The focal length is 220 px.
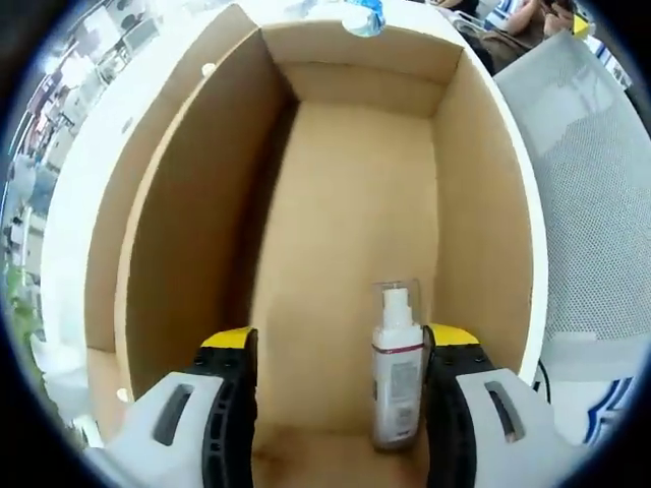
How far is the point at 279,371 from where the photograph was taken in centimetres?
12.8

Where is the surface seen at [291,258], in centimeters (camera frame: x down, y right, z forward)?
(1.5, -3.0, 14.7)

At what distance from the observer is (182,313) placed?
0.087 meters

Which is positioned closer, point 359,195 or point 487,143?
point 487,143

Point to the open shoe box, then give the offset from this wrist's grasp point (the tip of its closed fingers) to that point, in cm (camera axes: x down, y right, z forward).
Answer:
[346,203], offset (-7.4, 1.1, 3.1)

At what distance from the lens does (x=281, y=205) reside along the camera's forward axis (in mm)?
156

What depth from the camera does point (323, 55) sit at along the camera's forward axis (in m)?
0.119

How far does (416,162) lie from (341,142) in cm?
6.5

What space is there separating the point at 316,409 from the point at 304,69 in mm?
260

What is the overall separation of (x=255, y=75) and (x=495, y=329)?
0.203 m

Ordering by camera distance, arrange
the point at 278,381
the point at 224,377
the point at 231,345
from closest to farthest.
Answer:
the point at 224,377 < the point at 231,345 < the point at 278,381

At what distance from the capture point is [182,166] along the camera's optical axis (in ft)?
0.264

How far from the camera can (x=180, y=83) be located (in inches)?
5.28

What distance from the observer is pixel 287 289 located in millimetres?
142

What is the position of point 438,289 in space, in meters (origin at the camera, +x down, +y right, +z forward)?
(0.036, 0.072, 0.133)

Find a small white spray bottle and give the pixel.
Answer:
(397, 371)

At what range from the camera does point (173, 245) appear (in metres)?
0.082

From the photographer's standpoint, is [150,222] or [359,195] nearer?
[150,222]

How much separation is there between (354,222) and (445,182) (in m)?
0.075
